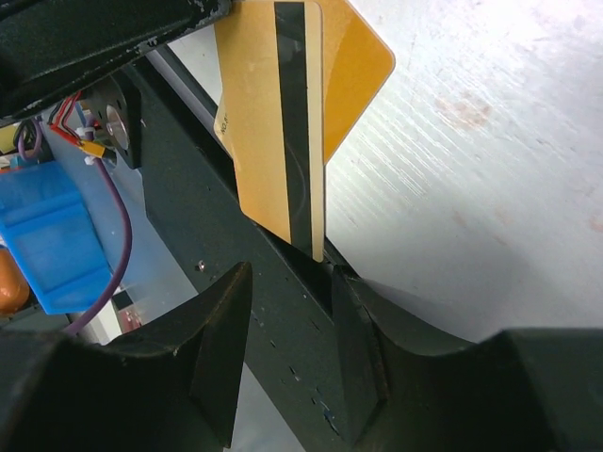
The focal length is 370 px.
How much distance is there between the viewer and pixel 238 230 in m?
0.186

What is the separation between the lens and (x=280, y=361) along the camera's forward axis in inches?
8.36

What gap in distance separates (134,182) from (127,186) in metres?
0.030

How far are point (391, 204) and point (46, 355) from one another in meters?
0.089

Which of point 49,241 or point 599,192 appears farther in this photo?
point 49,241

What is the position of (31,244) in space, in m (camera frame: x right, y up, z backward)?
(-0.393, -0.029, -0.537)

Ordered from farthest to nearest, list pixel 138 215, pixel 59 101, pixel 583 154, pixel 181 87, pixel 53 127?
pixel 138 215 → pixel 53 127 → pixel 181 87 → pixel 59 101 → pixel 583 154

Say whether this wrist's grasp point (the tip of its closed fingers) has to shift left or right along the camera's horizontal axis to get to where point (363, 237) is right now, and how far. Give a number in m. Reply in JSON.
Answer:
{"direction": "right", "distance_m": 0.023}

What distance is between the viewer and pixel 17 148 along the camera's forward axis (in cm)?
58.9

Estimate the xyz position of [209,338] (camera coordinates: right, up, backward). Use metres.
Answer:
(-0.019, -0.024, -0.077)

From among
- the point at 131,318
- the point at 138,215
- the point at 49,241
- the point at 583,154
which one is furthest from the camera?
the point at 131,318

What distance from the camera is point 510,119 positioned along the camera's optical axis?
0.072 meters

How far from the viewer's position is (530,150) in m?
0.072

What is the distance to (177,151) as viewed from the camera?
0.674 feet

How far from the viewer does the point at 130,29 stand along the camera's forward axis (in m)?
0.107

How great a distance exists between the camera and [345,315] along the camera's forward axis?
0.114 meters

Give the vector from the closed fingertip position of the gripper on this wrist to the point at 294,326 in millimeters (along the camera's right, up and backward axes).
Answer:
(0, -31, -31)

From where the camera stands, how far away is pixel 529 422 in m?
0.032

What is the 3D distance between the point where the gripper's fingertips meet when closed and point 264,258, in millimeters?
31

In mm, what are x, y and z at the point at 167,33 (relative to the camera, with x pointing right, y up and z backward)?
(-41, 59, -113)

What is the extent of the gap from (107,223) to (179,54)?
1.302ft

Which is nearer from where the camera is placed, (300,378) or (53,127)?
(300,378)

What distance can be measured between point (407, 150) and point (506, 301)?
0.145 ft

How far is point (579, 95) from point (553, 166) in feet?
0.043

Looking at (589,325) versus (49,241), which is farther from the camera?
(49,241)

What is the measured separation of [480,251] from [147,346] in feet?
0.250

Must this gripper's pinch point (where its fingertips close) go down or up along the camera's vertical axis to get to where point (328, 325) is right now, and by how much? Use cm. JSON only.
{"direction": "down", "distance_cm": 2.4}
